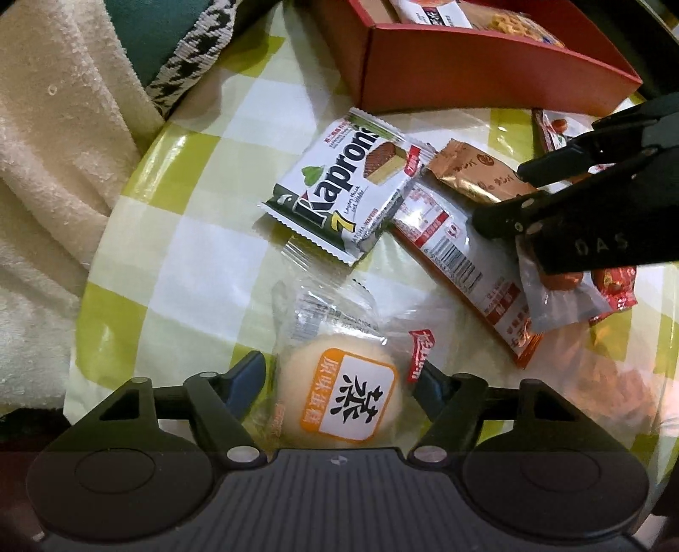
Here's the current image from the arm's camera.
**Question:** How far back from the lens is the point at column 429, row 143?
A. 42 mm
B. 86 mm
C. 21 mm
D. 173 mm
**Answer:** D

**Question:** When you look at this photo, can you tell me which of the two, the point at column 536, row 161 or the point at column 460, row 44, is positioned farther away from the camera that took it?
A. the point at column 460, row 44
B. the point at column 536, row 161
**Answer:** B

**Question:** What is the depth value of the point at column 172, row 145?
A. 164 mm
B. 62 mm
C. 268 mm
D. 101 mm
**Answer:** A

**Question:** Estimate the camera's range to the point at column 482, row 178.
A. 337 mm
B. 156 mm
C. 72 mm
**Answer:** B

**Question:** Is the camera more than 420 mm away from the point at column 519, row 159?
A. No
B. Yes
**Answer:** A

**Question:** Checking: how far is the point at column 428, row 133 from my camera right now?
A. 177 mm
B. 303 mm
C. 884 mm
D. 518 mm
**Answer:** A

